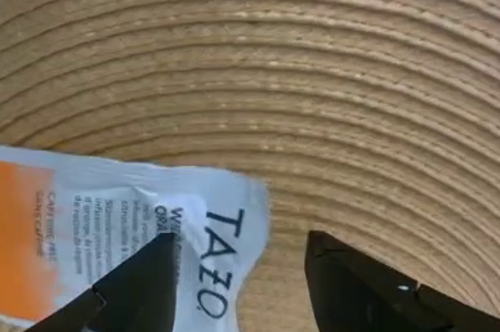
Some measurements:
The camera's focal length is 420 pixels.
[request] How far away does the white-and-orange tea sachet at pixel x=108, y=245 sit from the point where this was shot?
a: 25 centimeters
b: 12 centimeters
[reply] b
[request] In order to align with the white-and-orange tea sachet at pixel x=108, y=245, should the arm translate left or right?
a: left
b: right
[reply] a
